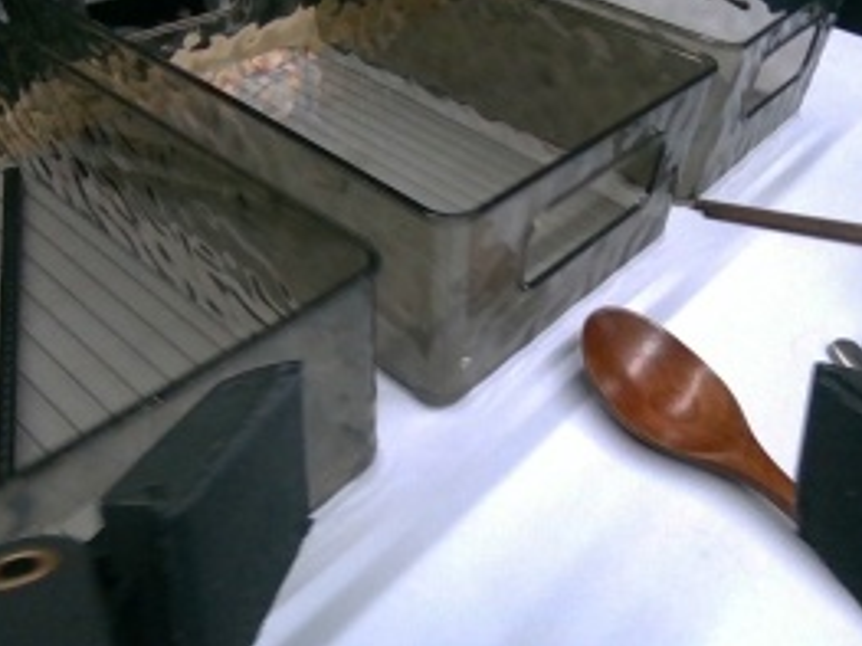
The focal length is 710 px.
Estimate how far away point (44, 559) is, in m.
0.062
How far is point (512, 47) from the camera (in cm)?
32.9
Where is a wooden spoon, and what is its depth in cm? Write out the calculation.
Position in the image: (666, 398)
Endpoints: (589, 318), (783, 513)
Span in pixels = √((783 − 589)² + (513 − 318)²) = 275 px
Physical span ≈ 8.7 cm
Distance = focal length × physical span ÷ span in pixels = 710 × 8.7 ÷ 275 = 22.5 cm
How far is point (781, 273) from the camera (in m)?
0.305
